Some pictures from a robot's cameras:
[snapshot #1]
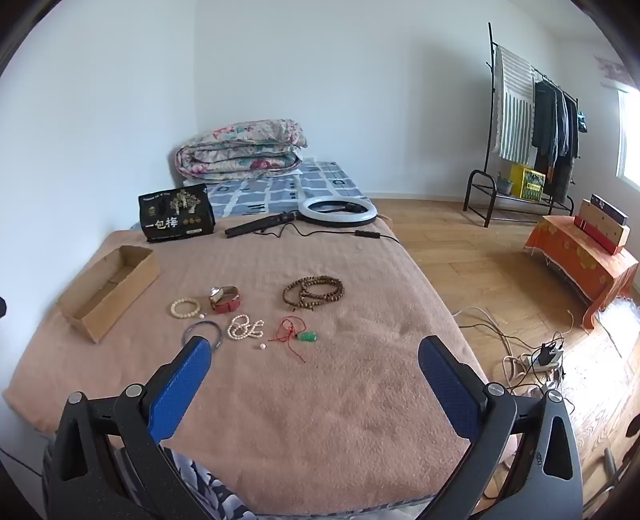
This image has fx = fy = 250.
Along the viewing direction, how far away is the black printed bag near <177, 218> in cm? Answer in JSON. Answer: {"value_cm": 63.3}
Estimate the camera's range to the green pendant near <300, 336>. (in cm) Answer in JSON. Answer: {"value_cm": 37.0}
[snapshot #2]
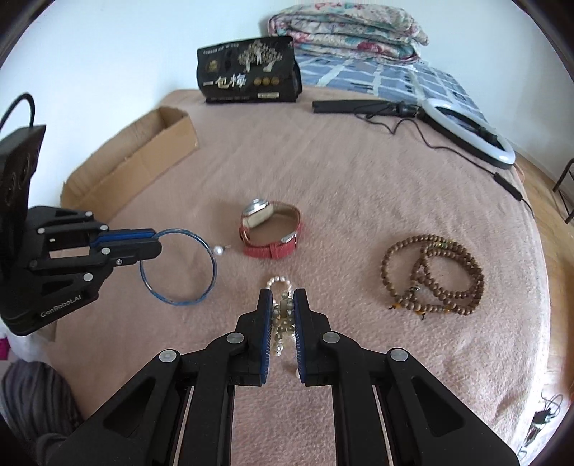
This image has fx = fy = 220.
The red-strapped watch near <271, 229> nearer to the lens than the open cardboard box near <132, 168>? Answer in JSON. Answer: {"value": true}
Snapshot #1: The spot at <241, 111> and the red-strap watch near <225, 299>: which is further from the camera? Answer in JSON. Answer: {"value": "spot at <241, 111>"}
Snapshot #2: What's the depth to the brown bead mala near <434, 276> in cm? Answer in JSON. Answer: {"value_cm": 16.8}
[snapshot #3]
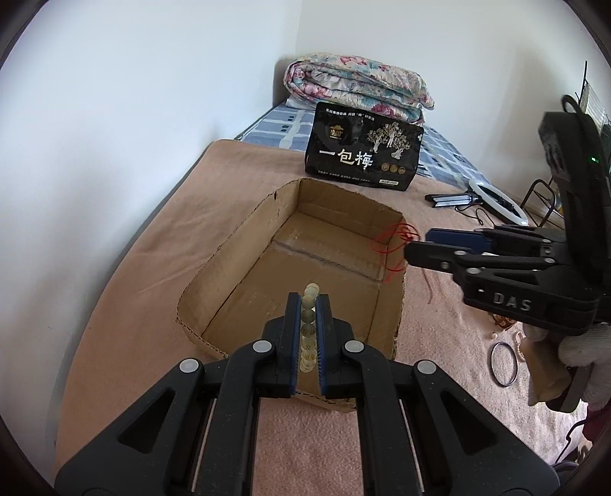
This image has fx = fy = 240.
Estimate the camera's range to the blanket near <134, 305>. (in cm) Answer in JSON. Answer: {"value_cm": 20.7}
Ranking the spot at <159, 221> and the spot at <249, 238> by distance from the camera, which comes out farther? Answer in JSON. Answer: {"value": "spot at <159, 221>"}
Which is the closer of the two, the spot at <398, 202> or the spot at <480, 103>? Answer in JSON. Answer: {"value": "spot at <398, 202>"}
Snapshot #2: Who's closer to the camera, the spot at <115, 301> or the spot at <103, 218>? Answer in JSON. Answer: {"value": "spot at <115, 301>"}
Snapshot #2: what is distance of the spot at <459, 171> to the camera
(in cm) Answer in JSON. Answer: {"value_cm": 24.4}
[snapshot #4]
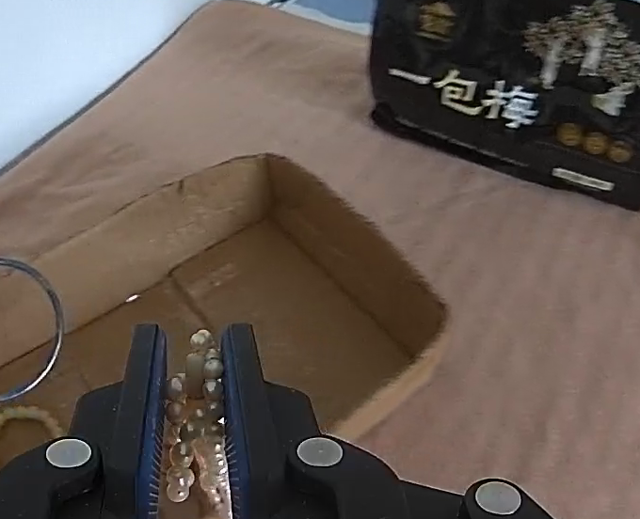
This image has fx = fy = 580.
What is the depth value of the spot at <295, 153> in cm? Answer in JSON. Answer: {"value_cm": 43.8}
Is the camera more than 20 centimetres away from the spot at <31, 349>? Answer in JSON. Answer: {"value": true}
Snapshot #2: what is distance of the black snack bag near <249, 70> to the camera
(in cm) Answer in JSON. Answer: {"value_cm": 35.7}
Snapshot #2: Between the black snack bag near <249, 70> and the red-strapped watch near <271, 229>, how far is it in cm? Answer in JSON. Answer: {"value_cm": 37.2}
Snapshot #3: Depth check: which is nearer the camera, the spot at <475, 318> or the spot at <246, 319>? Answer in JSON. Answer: {"value": "spot at <246, 319>"}
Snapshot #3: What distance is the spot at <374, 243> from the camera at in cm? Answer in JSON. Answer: {"value_cm": 33.4}
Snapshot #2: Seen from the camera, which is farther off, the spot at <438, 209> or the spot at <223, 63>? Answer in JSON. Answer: {"value": "spot at <223, 63>"}
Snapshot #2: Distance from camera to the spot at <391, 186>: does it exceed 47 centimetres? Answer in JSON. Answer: {"value": false}
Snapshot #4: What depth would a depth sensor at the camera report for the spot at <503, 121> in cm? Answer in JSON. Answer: {"value_cm": 39.4}
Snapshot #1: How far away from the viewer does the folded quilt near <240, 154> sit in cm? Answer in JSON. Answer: {"value_cm": 119.5}
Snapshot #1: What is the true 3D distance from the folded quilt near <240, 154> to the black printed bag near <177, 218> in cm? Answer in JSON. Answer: {"value_cm": 72.8}
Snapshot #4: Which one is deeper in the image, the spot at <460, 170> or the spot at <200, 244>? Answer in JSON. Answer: {"value": "spot at <460, 170>"}
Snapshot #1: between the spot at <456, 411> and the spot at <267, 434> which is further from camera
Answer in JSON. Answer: {"value": "spot at <267, 434>"}
